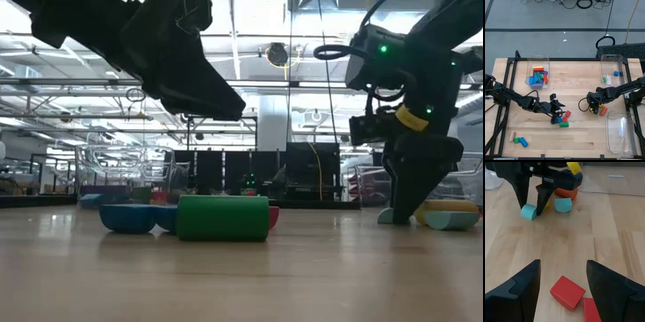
Question: With 0.14m more along my pointing direction, would I still be short of the red block located at column 567, row 291?
Answer: no

Question: What move in the plane normal to the approach direction makes the tool tip face the red block located at column 567, row 291 head-on, in metres?
Answer: right: 0.013m; down: 0.068m

